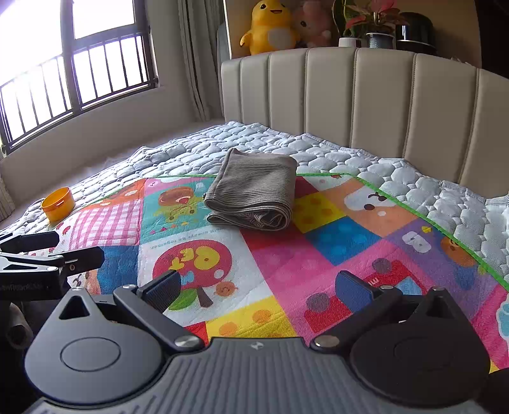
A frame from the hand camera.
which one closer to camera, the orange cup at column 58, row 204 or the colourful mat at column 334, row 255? colourful mat
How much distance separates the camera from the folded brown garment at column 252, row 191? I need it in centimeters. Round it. 43
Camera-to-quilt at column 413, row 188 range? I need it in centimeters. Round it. 49
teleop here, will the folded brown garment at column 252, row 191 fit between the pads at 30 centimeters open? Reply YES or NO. YES
